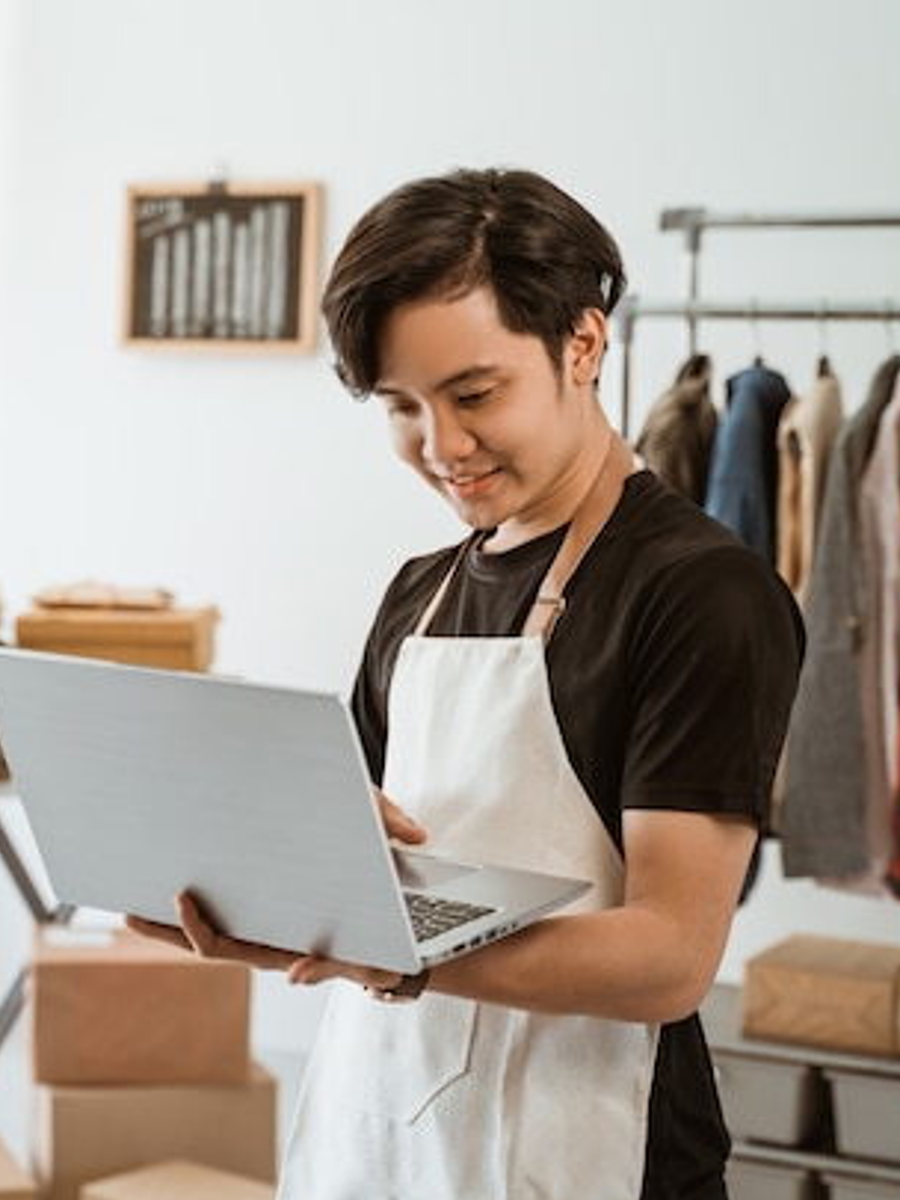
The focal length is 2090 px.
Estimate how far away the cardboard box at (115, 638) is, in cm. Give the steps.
Edge pixels: (14, 638), (215, 638)
Actual size ≈ 34.1 cm
Size in pixels = 215 − 14 = 201 px
Distance from the camera = focal length × actual size ÷ size in pixels = 2090 × 34.1 ÷ 201 = 354.6 cm
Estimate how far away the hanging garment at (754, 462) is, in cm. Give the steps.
Edge pixels: (759, 360), (742, 542)
Actual size ≈ 26.9 cm
Size in pixels = √((759 − 742)² + (542 − 360)²) = 183 px
Distance from the camera = focal length × actual size ÷ size in pixels = 2090 × 26.9 ÷ 183 = 307.2 cm
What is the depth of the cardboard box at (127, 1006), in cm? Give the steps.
Edge pixels: (29, 1006), (251, 1006)
Actual size ≈ 34.1 cm
Size in pixels = 251 − 29 = 222 px
Distance from the camera = focal length × actual size ÷ size in pixels = 2090 × 34.1 ÷ 222 = 321.0 cm
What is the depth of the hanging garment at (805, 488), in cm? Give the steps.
Edge pixels: (826, 356), (778, 571)
Actual size ≈ 32.2 cm
Size in pixels = √((826 − 778)² + (571 − 356)²) = 220 px
Distance from the camera = focal length × actual size ÷ size in pixels = 2090 × 32.2 ÷ 220 = 305.9 cm
